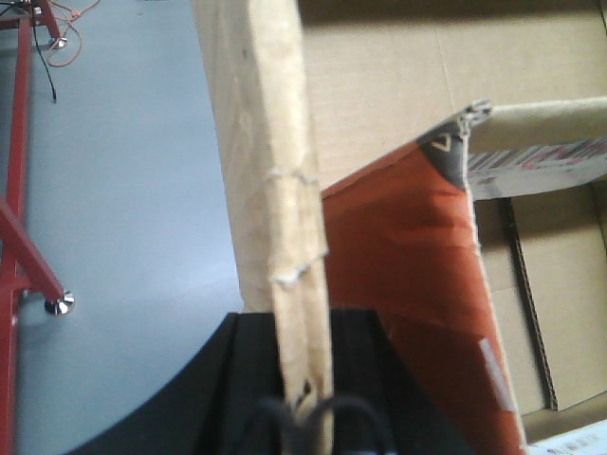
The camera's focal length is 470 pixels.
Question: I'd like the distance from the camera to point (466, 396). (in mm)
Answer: Approx. 181 millimetres.

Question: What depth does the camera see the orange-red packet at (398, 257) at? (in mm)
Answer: Approx. 197 millimetres.

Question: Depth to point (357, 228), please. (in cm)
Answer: Approx. 22.4 centimetres.

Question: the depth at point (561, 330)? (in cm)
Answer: Approx. 30.8 centimetres.

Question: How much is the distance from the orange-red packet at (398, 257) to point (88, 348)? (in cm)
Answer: Approx. 101.0 centimetres.

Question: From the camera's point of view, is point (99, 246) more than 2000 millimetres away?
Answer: No.

